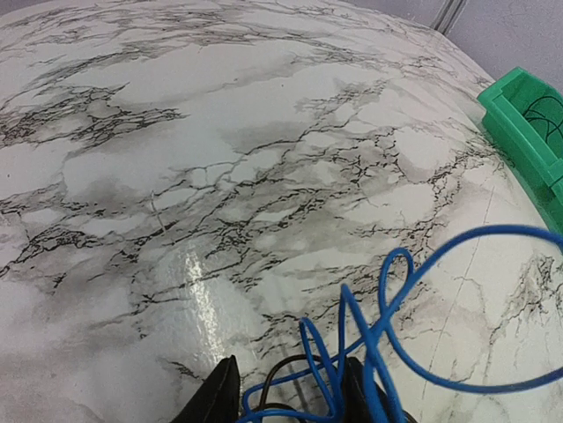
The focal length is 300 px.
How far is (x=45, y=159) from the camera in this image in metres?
0.126

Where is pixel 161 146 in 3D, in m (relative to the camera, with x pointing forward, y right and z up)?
(0.148, -0.064, 0.035)

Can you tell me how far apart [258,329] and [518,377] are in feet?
0.503

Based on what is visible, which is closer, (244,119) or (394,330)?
(394,330)

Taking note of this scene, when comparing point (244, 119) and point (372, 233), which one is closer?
point (372, 233)

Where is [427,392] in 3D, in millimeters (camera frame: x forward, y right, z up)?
(104, 65, -80)

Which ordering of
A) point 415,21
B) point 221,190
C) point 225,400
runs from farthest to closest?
point 415,21 → point 221,190 → point 225,400

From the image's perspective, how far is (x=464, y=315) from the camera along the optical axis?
5.16 inches

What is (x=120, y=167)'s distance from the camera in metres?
0.135

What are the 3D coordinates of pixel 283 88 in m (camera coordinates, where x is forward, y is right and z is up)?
(0.203, 0.001, 0.089)

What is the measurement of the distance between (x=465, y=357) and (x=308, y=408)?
3.38 inches

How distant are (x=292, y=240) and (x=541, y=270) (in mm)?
202

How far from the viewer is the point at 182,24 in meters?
0.241

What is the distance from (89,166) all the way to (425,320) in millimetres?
185

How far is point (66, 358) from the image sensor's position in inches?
3.24

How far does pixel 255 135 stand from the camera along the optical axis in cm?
16.8

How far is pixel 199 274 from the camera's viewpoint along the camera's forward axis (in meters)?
0.115

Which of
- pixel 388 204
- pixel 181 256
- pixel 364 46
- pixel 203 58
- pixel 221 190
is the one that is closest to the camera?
pixel 181 256

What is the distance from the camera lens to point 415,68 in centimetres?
30.6

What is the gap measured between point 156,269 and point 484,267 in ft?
0.596

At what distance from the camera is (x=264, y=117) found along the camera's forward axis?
17.9cm

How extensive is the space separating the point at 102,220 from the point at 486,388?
205 millimetres
